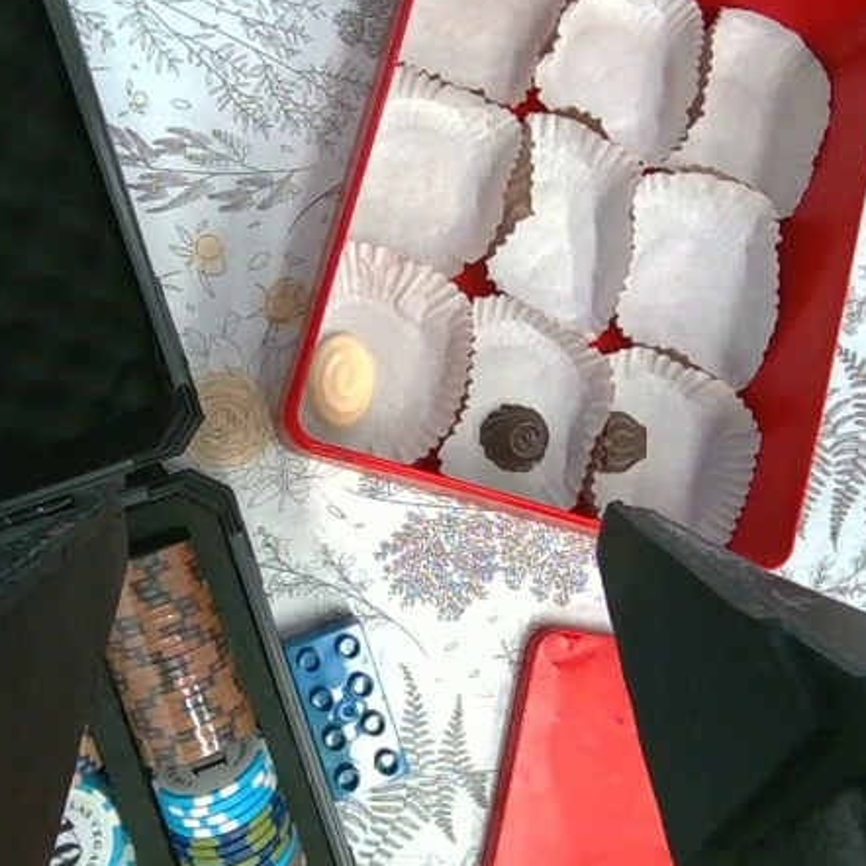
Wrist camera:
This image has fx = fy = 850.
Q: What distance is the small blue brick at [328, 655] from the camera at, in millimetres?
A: I'd estimate 329 millimetres.
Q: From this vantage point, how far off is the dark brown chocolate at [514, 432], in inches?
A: It's 13.7 inches away.
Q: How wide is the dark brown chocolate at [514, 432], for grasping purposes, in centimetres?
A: The dark brown chocolate at [514, 432]: about 2.8 centimetres.
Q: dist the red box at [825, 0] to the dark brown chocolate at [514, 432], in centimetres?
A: I'd say 23.0 centimetres.
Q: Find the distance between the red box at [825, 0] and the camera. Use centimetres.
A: 35.7 centimetres from the camera.
